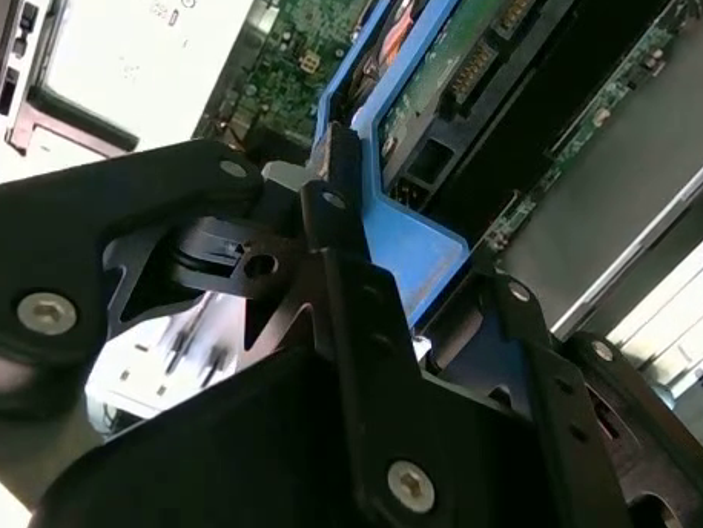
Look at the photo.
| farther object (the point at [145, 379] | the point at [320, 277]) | point at [145, 379] |
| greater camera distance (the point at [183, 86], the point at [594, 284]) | point at [594, 284] |
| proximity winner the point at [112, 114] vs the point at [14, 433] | point at [14, 433] |
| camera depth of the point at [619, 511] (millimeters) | 77 |
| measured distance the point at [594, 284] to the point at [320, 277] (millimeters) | 287 |
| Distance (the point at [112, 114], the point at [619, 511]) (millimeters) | 294 |
